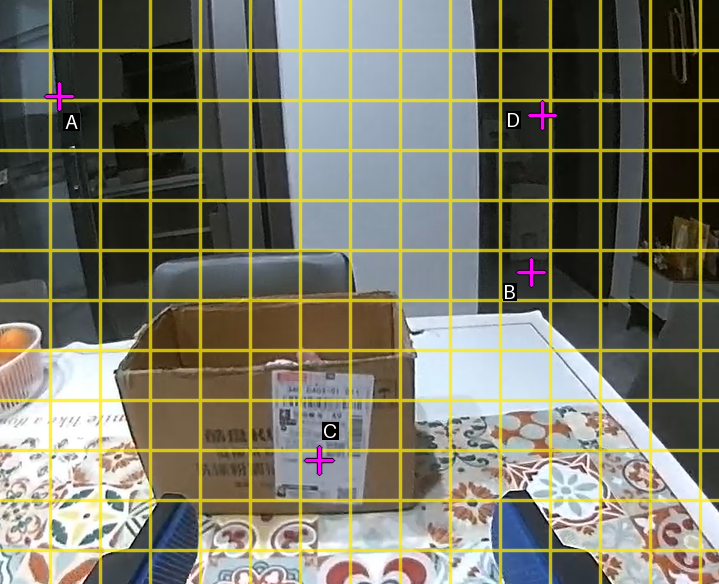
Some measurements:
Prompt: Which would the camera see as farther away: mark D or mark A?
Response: mark D

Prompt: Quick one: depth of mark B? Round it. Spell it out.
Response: three hundred forty-seven centimetres

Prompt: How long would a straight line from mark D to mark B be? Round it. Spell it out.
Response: one hundred fifteen centimetres

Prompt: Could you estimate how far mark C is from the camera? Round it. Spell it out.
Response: thirty-nine centimetres

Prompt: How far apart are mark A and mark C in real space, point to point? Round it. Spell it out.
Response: one hundred sixty-nine centimetres

